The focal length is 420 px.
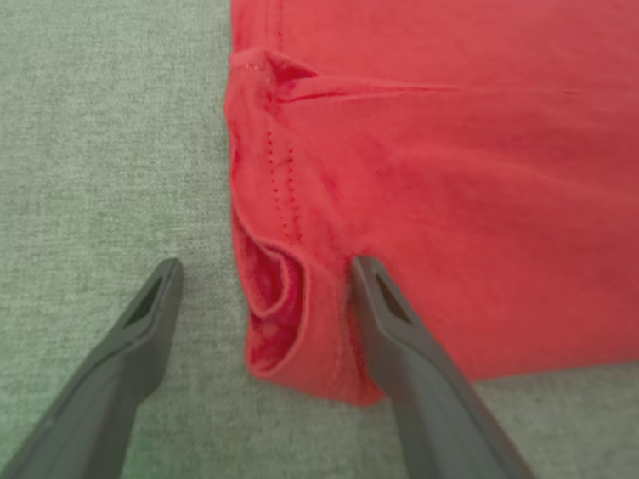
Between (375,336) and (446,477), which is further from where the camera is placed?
(375,336)

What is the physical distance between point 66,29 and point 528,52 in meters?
0.163

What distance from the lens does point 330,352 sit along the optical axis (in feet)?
0.305

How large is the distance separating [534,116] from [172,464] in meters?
0.141

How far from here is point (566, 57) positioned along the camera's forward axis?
0.159 meters

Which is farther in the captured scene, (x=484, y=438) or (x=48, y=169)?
(x=48, y=169)

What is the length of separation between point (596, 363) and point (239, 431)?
0.090 m

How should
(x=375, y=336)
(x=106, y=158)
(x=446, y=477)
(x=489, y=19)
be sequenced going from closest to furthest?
(x=446, y=477) → (x=375, y=336) → (x=106, y=158) → (x=489, y=19)

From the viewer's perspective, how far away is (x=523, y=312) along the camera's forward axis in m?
0.111

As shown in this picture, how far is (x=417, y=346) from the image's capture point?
0.081 meters

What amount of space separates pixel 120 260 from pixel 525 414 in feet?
0.328

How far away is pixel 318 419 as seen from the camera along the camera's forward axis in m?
0.087

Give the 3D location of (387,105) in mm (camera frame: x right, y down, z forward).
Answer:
(20, -40, 129)

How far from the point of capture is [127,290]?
0.301 feet

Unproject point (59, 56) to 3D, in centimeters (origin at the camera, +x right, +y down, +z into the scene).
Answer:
(-8.4, -6.0, 12.5)

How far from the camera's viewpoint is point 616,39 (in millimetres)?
167

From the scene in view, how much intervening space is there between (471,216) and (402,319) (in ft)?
0.150

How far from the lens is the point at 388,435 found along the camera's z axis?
8.8 centimetres

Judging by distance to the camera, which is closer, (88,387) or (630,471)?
(88,387)

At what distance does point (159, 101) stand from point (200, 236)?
48 mm

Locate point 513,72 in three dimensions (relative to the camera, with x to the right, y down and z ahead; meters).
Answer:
(0.066, -0.057, 0.150)

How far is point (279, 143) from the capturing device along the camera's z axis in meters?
0.117

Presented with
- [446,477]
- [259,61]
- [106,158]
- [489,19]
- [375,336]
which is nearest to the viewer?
[446,477]
